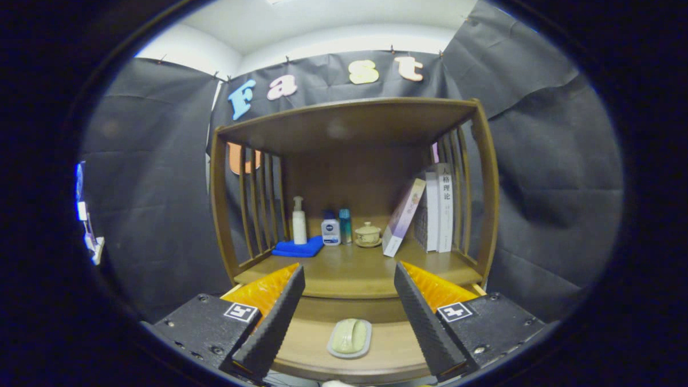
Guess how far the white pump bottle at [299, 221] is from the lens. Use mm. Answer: about 611 millimeters
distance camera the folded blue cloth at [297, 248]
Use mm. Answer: about 522 millimeters
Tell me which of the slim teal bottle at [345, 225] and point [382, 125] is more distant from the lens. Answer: the slim teal bottle at [345, 225]
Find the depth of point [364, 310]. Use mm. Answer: about 283 millimeters
